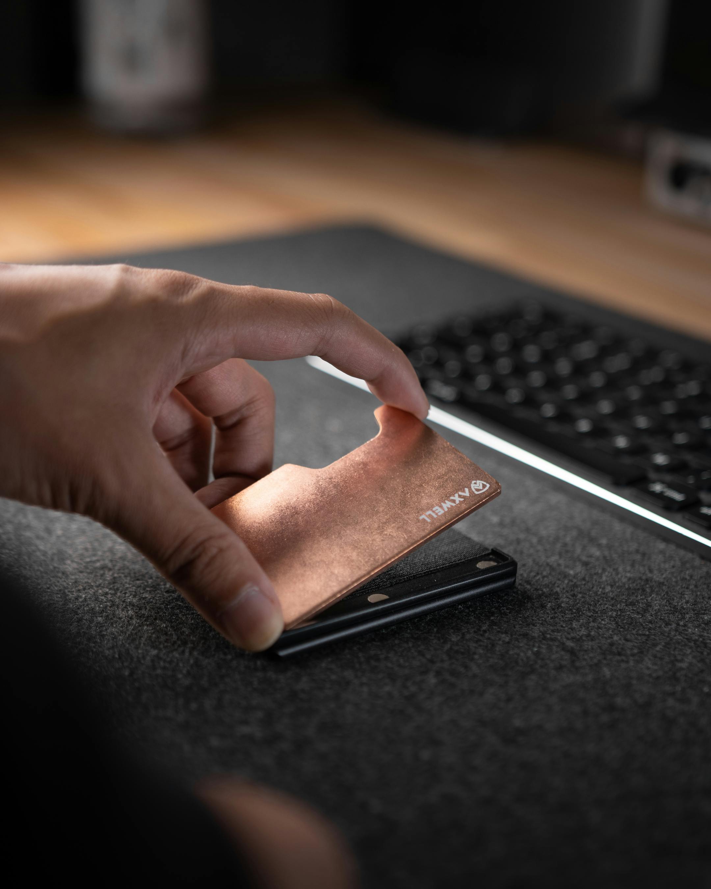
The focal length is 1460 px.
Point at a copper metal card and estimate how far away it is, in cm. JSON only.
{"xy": [355, 512], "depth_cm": 47.7}
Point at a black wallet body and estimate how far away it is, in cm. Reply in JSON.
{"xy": [407, 591], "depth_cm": 46.9}
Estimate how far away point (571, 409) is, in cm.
61.6
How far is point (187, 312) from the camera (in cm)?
45.3
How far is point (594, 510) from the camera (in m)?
0.548
